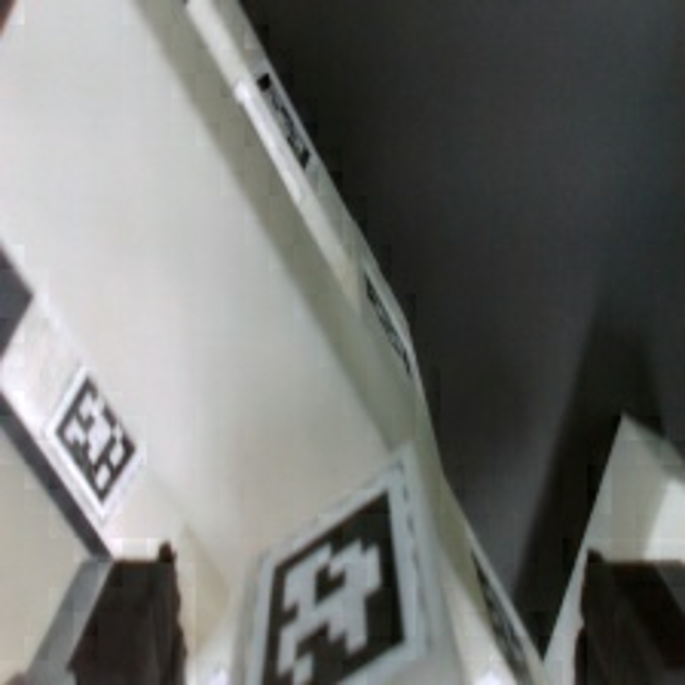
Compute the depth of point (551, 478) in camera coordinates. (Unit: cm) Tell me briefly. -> The z-distance from the camera to point (551, 478) is 19.3 centimeters.
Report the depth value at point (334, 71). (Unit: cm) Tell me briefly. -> Seen from the camera, point (334, 71) lies at a depth of 16.6 centimeters.
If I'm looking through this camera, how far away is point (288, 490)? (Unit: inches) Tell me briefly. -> Seen from the camera, point (288, 490) lies at a depth of 3.3 inches.
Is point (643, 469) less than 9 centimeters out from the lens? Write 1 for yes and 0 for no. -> 0
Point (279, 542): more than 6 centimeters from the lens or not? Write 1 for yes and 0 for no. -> 1
